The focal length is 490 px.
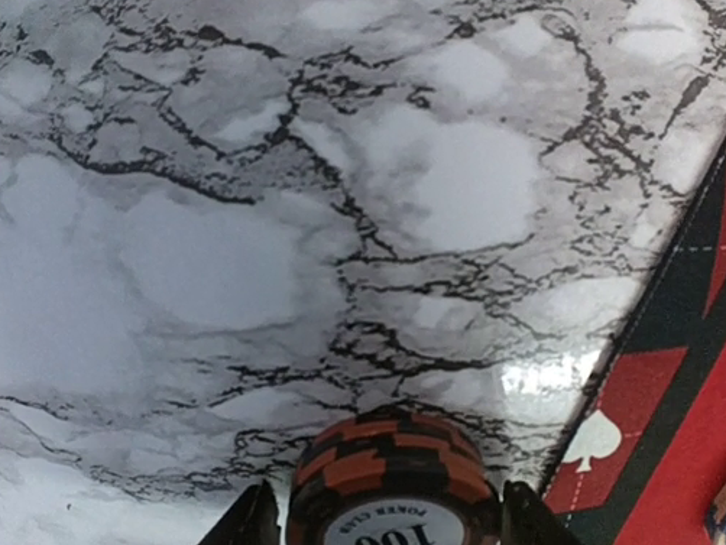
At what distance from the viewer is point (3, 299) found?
0.082m

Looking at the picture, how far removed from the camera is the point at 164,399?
89 millimetres

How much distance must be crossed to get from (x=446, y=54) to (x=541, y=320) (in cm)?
4.8

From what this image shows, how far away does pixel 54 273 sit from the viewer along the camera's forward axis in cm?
8.0

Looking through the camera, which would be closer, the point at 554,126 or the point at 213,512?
the point at 554,126

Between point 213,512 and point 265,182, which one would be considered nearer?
point 265,182

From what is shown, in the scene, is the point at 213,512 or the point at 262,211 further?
the point at 213,512

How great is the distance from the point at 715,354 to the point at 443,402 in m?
0.060

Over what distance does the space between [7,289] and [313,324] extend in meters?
0.063

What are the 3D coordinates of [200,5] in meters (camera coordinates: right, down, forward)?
(-0.025, -0.040, 0.064)

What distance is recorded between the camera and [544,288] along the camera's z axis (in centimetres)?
8.1

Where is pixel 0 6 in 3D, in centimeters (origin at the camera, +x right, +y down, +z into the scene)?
(-6.6, -4.6, 6.2)

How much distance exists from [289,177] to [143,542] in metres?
0.102

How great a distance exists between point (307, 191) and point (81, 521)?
0.107 metres

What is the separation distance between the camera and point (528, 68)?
68 mm

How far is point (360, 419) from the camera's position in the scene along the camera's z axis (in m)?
0.088

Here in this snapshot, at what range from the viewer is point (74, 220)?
0.250 feet

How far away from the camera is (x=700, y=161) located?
0.236ft

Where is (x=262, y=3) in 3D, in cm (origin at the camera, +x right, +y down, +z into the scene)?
(-1.5, -4.0, 6.4)

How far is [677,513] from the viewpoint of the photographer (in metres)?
0.102
